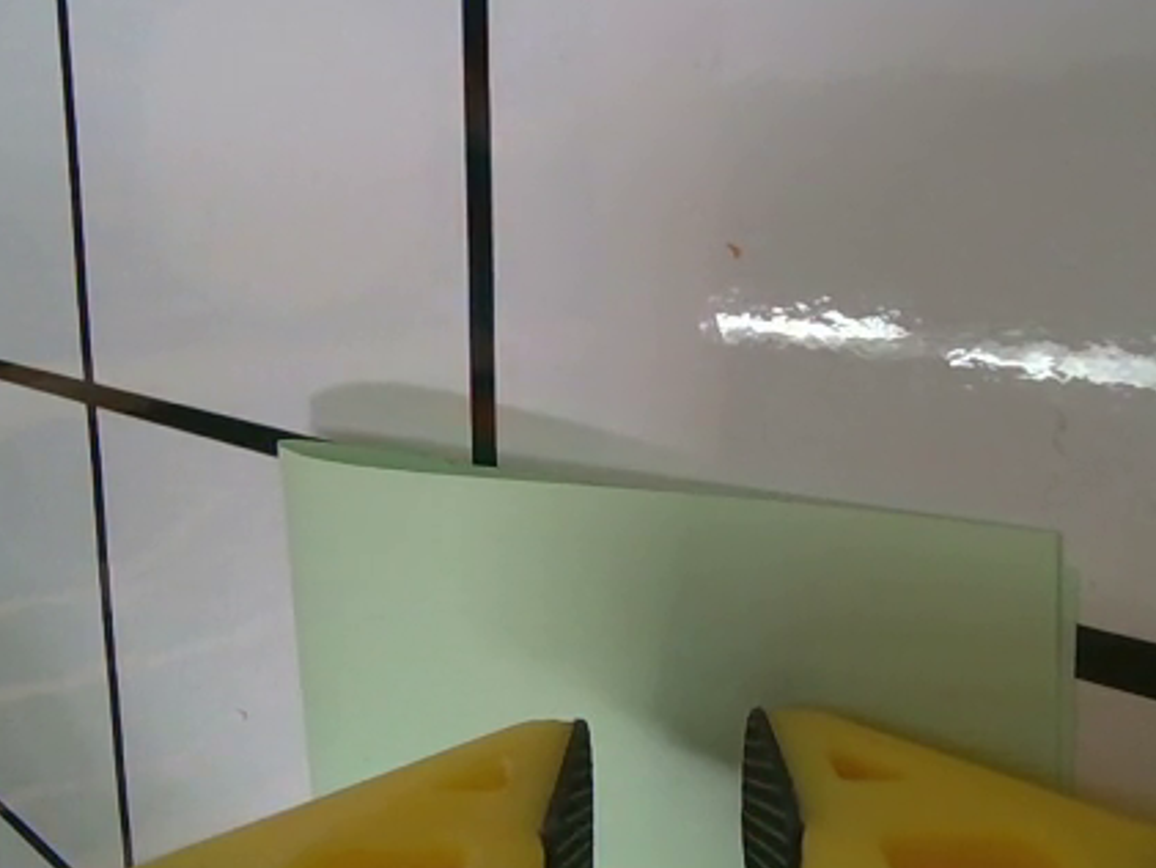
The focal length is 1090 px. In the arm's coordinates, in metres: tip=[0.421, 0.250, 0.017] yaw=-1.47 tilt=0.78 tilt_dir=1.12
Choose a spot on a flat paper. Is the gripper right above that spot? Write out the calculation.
Flat paper: pixel (652, 578)
Where the gripper would land: (722, 744)
Gap right in the picture ≈ -0.008 m
Gap up in the picture ≈ 0.015 m
Picture right, in the arm's axes = (cos(yaw), sin(yaw)) = (cos(-1.47), sin(-1.47)) = (0.101, -0.995)
Picture up, in the arm's axes = (-sin(yaw), cos(yaw)) = (0.995, 0.101)
Move = gap right × picture right + gap up × picture up = -0.008 × (0.101, -0.995) + 0.015 × (0.995, 0.101) = (0.014, 0.009) m
Target = tip + move = (0.421, 0.250) + (0.014, 0.009) = (0.435, 0.259) m
Length of the move = √(0.014² + 0.009²) = 0.017 m
Lined up (within 0.02 m)? 0.017 < 0.02, so yes
